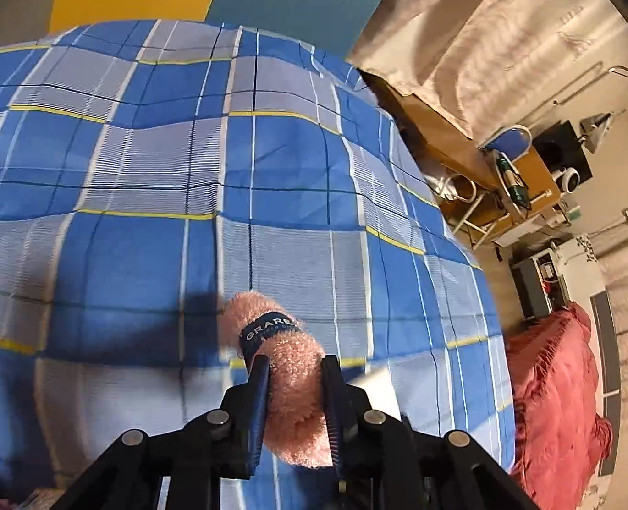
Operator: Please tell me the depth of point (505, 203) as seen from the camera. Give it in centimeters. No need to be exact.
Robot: Close to 130 centimeters.
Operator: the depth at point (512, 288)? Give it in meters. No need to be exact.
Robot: Roughly 2.00 meters from the viewpoint.
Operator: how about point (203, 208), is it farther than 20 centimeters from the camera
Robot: Yes.
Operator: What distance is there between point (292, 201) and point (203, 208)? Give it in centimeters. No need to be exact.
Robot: Estimated: 11 centimeters.
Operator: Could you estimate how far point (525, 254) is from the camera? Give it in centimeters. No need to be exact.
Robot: Roughly 212 centimeters.
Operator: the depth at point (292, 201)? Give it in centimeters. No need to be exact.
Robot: Estimated at 35 centimeters.
